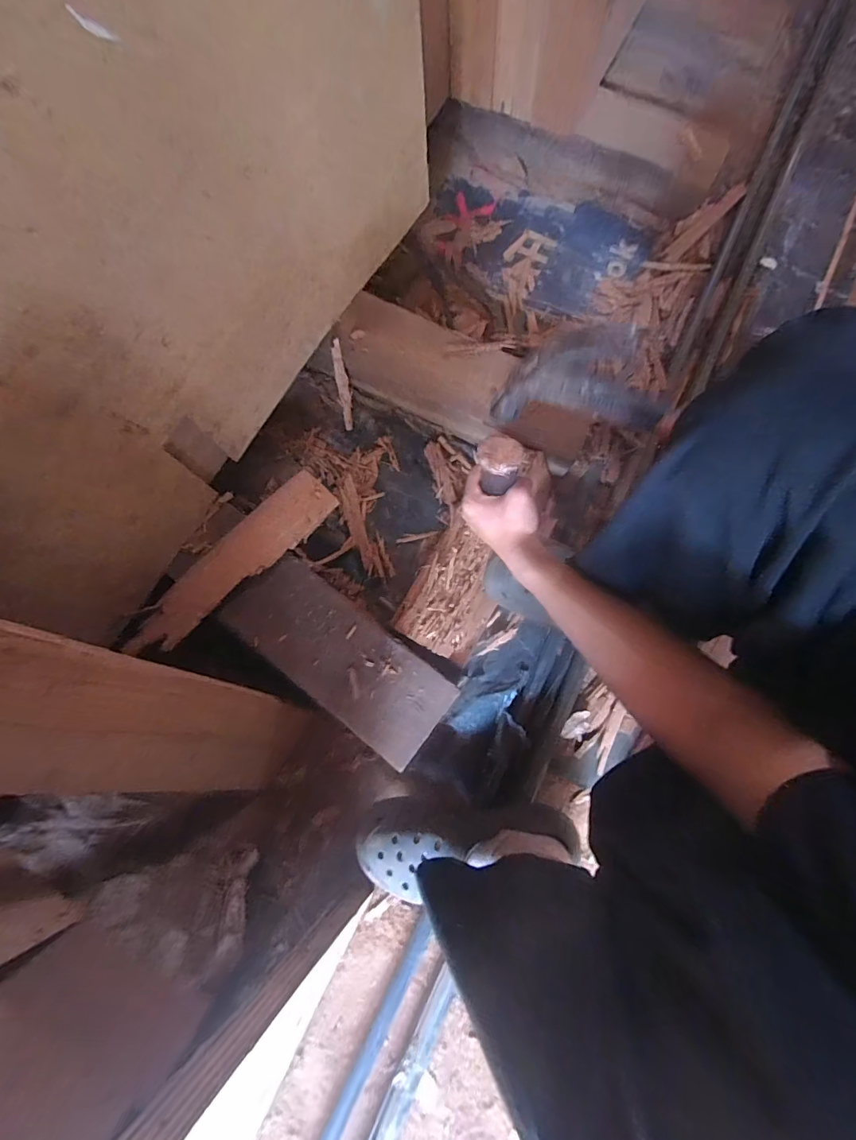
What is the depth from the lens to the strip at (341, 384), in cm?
64.3
